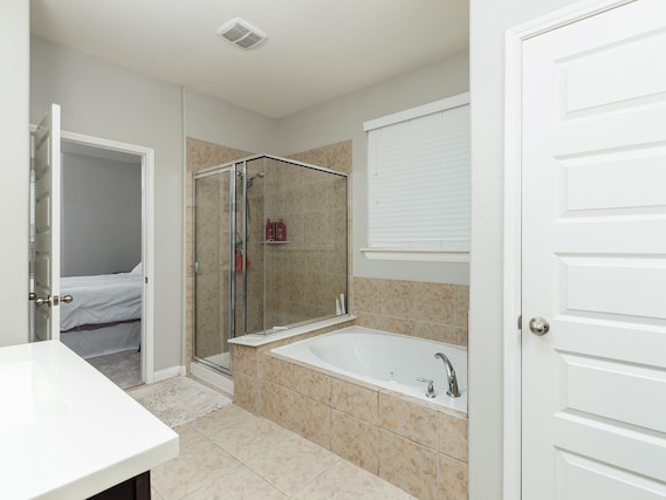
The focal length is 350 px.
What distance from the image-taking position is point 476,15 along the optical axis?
142 centimetres

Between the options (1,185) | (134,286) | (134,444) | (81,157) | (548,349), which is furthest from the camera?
(81,157)

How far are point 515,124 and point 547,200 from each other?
0.31 metres

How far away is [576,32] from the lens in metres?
1.20

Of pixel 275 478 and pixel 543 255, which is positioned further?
pixel 275 478

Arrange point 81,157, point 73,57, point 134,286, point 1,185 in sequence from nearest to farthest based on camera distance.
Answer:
point 1,185 → point 73,57 → point 134,286 → point 81,157

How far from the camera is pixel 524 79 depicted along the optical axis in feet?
4.29

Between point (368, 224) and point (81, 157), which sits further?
point (81, 157)

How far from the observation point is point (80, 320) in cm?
363

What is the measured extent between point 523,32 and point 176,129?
281 cm

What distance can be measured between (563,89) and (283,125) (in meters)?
3.05

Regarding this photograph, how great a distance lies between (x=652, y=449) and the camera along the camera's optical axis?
3.54 feet

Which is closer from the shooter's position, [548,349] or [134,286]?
[548,349]

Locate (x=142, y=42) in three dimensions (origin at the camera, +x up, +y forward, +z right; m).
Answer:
(1.43, 2.49, -1.32)

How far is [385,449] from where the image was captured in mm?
1771

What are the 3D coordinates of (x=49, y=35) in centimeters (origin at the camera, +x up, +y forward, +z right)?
(144, 245, -191)

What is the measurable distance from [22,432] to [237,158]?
10.4ft

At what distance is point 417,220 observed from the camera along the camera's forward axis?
110 inches

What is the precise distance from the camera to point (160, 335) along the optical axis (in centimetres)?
308

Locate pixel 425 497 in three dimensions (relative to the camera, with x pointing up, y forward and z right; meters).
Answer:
(-1.15, 1.63, 0.43)

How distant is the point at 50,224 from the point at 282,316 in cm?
161

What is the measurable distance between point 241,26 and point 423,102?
4.63 feet

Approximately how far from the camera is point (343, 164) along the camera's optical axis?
3270 millimetres
